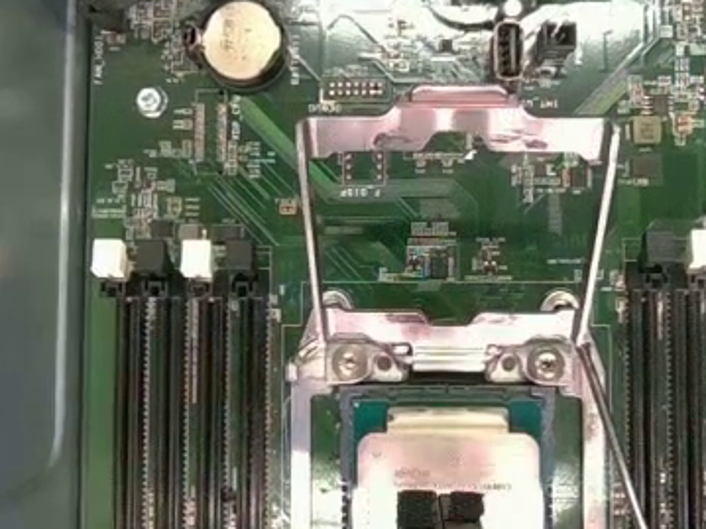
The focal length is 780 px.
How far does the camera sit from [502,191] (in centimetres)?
19.0

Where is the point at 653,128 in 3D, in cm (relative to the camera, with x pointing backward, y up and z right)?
(-18.5, 3.3, 7.4)

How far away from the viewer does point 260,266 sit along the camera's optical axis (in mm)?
195

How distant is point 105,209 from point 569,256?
0.381 ft

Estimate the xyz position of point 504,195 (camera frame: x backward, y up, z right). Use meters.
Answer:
(-0.190, 0.017, 0.037)

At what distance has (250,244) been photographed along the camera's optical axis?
179 mm

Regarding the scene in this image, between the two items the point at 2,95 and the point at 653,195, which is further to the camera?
the point at 653,195

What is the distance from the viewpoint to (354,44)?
0.636 ft

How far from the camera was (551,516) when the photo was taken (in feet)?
0.61

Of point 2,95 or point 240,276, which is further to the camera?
point 240,276

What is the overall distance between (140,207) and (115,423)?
2.10 inches

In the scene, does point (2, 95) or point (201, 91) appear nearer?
point (2, 95)

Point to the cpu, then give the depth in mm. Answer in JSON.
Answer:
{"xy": [453, 447], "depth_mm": 182}

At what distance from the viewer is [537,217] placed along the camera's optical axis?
0.621ft

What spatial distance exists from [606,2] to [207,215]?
11.3 cm

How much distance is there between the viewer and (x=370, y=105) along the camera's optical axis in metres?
0.19

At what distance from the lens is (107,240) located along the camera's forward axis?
181 millimetres

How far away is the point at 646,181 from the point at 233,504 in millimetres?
128
